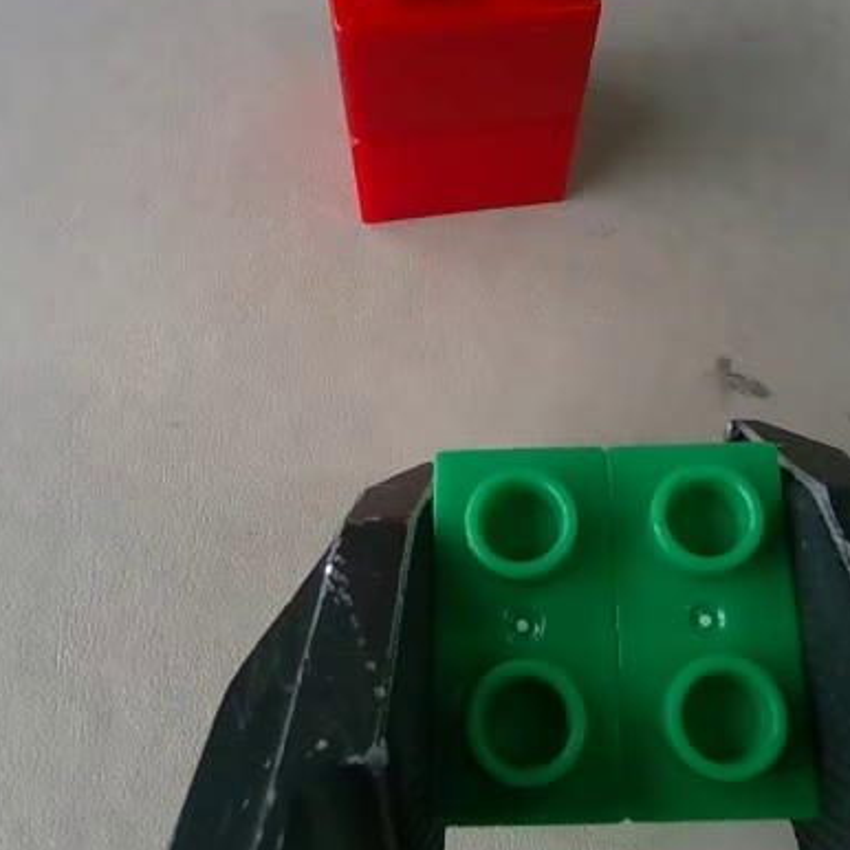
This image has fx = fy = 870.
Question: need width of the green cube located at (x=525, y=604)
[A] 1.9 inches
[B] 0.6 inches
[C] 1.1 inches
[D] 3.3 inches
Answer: [B] 0.6 inches

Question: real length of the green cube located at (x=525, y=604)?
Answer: 1.3 inches

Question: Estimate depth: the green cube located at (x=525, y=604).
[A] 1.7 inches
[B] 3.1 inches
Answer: [B] 3.1 inches

